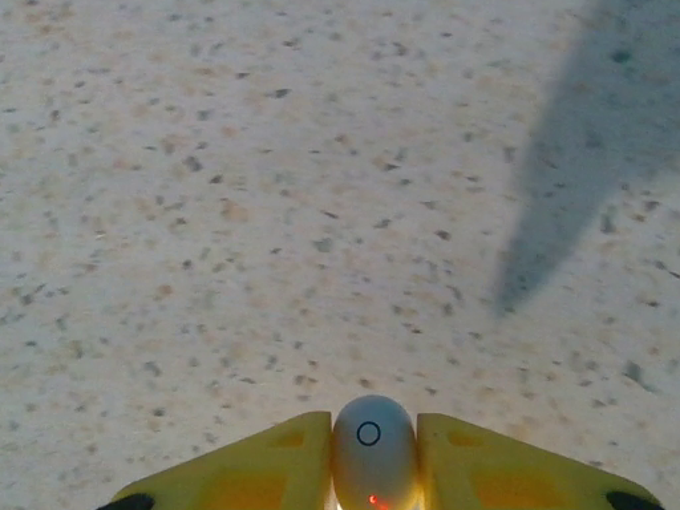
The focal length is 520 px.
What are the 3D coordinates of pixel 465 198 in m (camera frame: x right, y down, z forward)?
(0.028, -0.013, 0.115)

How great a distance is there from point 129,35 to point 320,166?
6.6 cm

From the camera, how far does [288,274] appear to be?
12.4 centimetres

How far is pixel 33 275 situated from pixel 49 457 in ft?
0.15

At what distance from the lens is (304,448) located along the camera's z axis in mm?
77

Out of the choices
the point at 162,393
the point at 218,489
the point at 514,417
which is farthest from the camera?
the point at 162,393

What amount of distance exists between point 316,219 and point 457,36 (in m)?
0.05

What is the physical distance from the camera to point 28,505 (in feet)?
0.45

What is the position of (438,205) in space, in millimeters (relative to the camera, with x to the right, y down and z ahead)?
(22, -11, 116)

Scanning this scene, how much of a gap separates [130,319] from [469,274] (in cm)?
8.4

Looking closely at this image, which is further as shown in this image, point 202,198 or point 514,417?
point 202,198

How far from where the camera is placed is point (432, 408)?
113 mm

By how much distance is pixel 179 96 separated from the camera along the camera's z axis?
0.14 m

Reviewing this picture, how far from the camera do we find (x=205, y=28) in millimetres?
134

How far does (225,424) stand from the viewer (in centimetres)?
12.5

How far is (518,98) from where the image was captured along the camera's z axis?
113 mm

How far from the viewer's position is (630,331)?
0.10m

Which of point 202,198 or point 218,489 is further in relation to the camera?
point 202,198

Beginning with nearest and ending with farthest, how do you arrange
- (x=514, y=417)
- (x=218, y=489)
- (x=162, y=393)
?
(x=218, y=489)
(x=514, y=417)
(x=162, y=393)

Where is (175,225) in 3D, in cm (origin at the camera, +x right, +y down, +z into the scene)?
(-4.1, -0.8, 13.2)

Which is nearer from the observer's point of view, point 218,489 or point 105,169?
point 218,489

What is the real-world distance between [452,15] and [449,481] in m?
0.10

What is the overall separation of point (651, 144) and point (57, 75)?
151 mm
